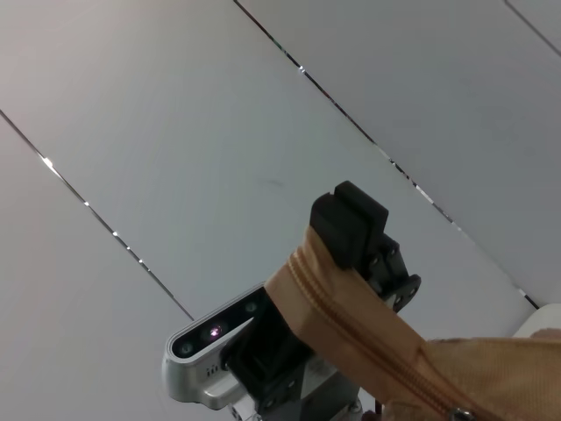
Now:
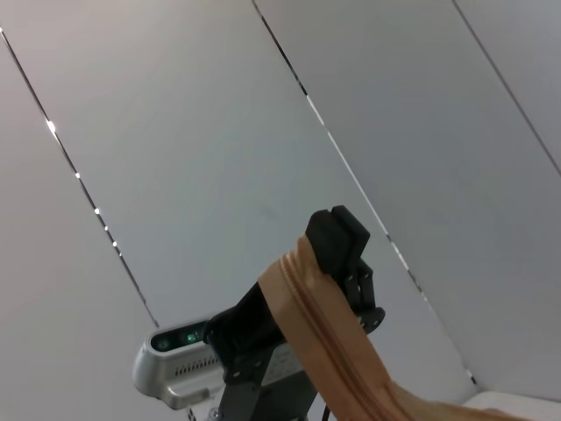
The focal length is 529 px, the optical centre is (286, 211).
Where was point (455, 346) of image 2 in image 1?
[500, 267]
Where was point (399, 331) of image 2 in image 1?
[439, 267]
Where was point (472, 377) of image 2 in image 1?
[526, 295]
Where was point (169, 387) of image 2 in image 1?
[205, 390]
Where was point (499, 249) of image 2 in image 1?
[520, 157]
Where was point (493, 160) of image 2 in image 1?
[491, 64]
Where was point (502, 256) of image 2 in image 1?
[526, 163]
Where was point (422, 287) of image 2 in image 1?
[453, 218]
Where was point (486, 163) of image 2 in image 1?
[485, 70]
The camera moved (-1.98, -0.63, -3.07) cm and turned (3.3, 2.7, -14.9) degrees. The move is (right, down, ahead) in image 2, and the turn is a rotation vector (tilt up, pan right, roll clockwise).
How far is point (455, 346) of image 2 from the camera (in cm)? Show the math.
Same point in image 1: (500, 267)
Lens distortion: small
Without the rotation = (500, 267) rotated by (-3.3, -2.7, 14.9) degrees = (449, 346)
Disparity in x = 449 - 455 = -6 px, too small to triangulate
Estimated depth ~ 87.0 cm
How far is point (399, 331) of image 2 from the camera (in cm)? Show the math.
Same point in image 1: (439, 267)
Lens distortion: small
Without the rotation = (439, 267) rotated by (-3.3, -2.7, 14.9) degrees = (391, 331)
Disparity in x = 391 - 399 = -8 px, too small to triangulate
Estimated depth ~ 86.9 cm
